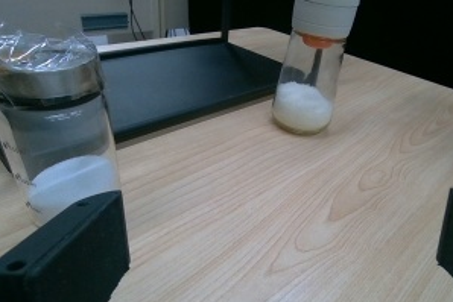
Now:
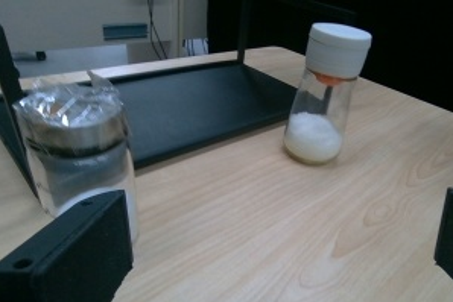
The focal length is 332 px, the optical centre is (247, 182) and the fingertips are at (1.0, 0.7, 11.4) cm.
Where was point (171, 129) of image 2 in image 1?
[154, 102]
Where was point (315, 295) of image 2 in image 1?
[312, 258]
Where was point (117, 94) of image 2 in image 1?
[90, 43]
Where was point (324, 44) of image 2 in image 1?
[311, 2]
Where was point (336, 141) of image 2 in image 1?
[327, 109]
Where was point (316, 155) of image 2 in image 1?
[307, 124]
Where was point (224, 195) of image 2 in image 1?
[212, 164]
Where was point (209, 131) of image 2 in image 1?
[194, 103]
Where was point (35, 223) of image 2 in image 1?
[9, 197]
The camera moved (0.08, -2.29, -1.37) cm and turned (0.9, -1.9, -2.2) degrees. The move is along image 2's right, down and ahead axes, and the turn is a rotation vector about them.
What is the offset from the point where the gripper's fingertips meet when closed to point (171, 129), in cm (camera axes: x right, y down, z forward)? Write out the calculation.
Match in image 1: (154, 102)
Lens distortion: small
Corrected for the turn = (154, 102) rotated by (-0.9, 1.9, 2.2) degrees = (169, 105)
Disparity in y = 105 - 129 = -24 px
Pixels from centre = 105 - 182 = -77 px
Depth = (focal length * move down - pixels from centre * move ahead) / disparity = (332 * (-2.29) - (-77) * (-1.37)) / (-24) = (-760.28 - 105.49) / (-24) = -865.77 / (-24) = 36.1 cm
Right of the camera: about -8.4 cm
Down from the camera: about -5.8 cm
From the fingertips = (right, down, depth) - fingertips = (-8.4, -5.8, 36.1) - (1.0, 0.7, 11.4) = (-9.4, -6.5, 24.7) cm
Is that point where the fingertips would close? no
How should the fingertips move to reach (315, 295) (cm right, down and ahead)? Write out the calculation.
Match in image 1: (312, 258)
Lens distortion: small
Corrected for the turn = (312, 258) rotated by (-0.9, 1.9, 2.2) degrees = (321, 267)
Disparity in y = 267 - 295 = -28 px
Pixels from centre = 267 - 182 = 85 px
Depth = (focal length * move down - pixels from centre * move ahead) / disparity = (332 * (-2.29) - 85 * (-1.37)) / (-28) = (-760.28 - (-116.45)) / (-28) = -643.83 / (-28) = 23.0 cm
Right of the camera = (x - centre x) * depth / focal length = (315 - 247) * 23.0 / 332 = 4.7 cm
Down from the camera = (y - centre y) * depth / focal length = (295 - 182) * 23.0 / 332 = 7.8 cm
From the fingertips = (right, down, depth) - fingertips = (4.7, 7.8, 23.0) - (1.0, 0.7, 11.4) = (3.7, 7.1, 11.6) cm
Is that point where the fingertips would close? no
